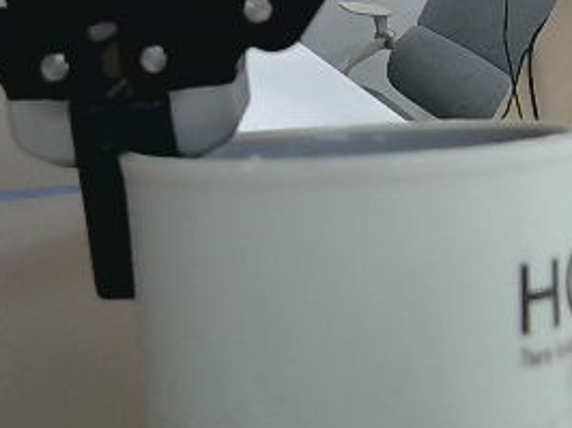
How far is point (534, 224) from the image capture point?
0.180 metres

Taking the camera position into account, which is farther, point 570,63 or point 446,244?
point 570,63

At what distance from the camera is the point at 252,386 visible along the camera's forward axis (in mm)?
181

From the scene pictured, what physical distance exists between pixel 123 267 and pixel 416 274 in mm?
71

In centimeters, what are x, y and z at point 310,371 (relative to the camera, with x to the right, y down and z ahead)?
(0.4, 2.7, 17.7)

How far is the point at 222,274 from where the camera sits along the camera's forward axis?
18.0 centimetres

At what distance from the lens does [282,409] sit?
0.590ft

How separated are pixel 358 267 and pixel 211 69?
5.2cm

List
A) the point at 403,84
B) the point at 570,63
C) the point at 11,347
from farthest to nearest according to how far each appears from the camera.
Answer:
1. the point at 403,84
2. the point at 570,63
3. the point at 11,347

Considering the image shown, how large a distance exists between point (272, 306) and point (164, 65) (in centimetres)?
5.3

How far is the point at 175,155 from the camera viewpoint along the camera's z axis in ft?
0.664

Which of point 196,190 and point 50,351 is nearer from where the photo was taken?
point 196,190

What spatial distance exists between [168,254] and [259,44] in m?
0.044

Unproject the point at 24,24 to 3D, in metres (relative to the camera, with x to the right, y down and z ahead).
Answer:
(-0.052, -0.037, 0.193)

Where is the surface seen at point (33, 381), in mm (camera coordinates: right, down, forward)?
(-132, 87, 528)

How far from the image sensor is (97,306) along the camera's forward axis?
60.3 cm

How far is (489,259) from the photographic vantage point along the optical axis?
176 millimetres

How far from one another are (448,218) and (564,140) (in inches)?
1.19

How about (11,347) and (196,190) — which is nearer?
(196,190)

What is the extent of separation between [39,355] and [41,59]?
376mm

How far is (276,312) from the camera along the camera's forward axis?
0.177 metres

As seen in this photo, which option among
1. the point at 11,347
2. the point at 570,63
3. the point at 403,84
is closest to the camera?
the point at 11,347

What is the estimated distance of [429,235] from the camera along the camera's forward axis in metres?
0.172
